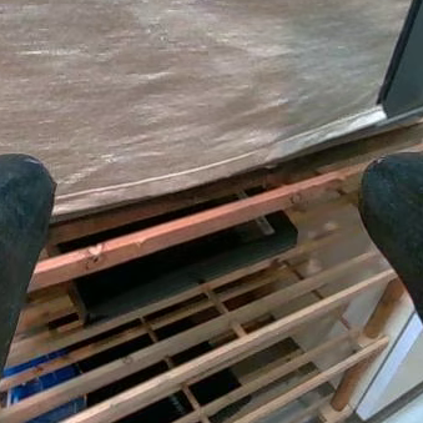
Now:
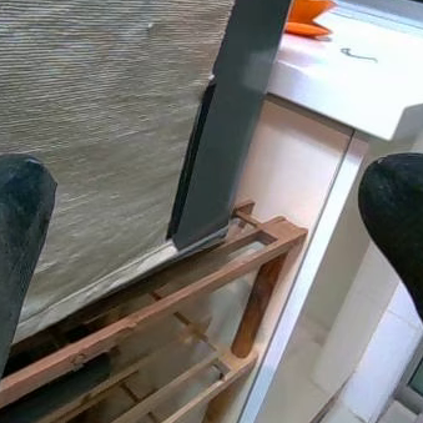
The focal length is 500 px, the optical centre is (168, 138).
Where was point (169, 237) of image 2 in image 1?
[379, 102]
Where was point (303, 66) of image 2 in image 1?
out of view
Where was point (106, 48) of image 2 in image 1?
out of view
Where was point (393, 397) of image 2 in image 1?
out of view
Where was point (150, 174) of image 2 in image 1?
[373, 30]
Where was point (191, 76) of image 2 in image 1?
out of view
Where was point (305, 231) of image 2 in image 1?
out of view
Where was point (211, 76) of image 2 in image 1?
out of view
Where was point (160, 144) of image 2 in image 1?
[386, 0]
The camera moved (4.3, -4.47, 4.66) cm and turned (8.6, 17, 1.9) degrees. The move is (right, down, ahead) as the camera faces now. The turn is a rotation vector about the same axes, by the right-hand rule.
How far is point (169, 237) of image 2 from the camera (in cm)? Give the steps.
Same point in image 1: (379, 102)
Lens distortion: small
Without the rotation = (379, 102) rotated by (-8.6, -17, -1.9) degrees = (219, 173)
Shift in y = 173 - 237 = -64 px
Pixels from centre = 173 - 138 = 35 px
Depth = (focal length * move down - pixels from centre * move ahead) / shift = (500 * (-4.47) - 35 * 4.66) / (-64) = (-2235 - 163.1) / (-64) = -2398.1 / (-64) = 37.5 cm
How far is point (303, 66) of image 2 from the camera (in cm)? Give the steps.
Same point in image 1: out of view, so can't triangulate
Depth by eye ~ 51.5 cm
